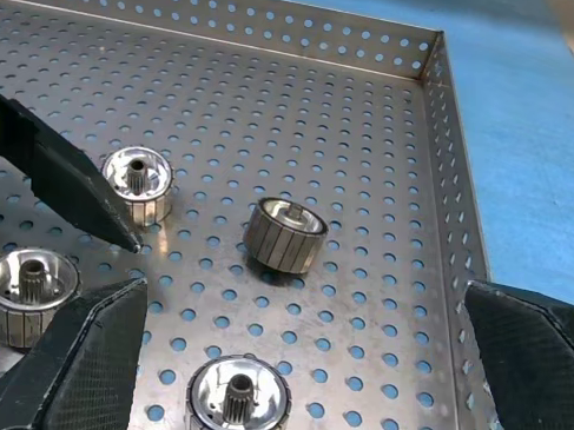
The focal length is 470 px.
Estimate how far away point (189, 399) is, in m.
0.156
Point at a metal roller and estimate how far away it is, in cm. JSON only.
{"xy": [285, 235], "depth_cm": 20.4}
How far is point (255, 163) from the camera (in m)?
0.274
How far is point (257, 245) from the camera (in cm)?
21.3
